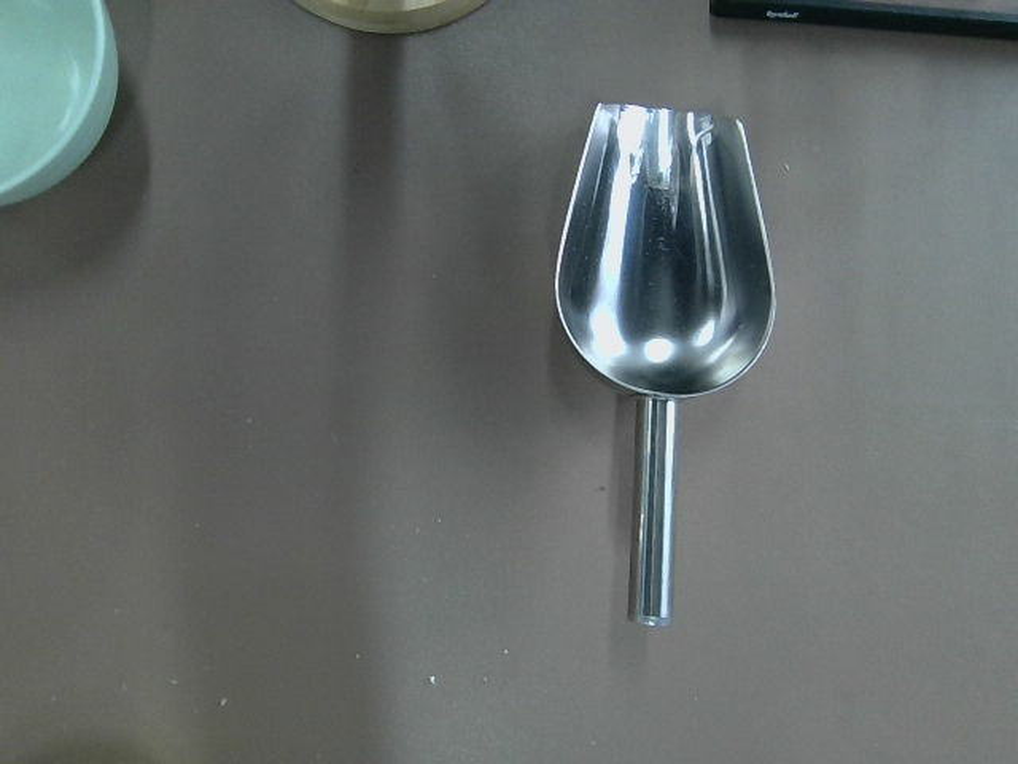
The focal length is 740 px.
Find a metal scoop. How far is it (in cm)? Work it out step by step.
Location: (662, 279)
Endpoints: (665, 109), (665, 623)
Size in pixels = 623 - 109 = 514 px
Real size: about 23.2 cm
Distance from the camera = focal length * real size / size in pixels = 740 * 23.2 / 514 = 33.4 cm
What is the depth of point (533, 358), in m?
0.353
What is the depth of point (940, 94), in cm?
36.8
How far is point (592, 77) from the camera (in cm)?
35.8
